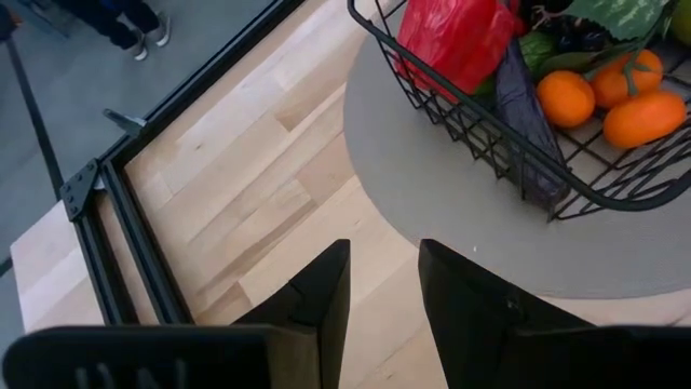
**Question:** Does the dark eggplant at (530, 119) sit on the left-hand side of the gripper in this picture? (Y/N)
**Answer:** N

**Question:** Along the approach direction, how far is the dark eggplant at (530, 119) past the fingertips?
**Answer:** Roughly 15.2 cm ahead of the tips.

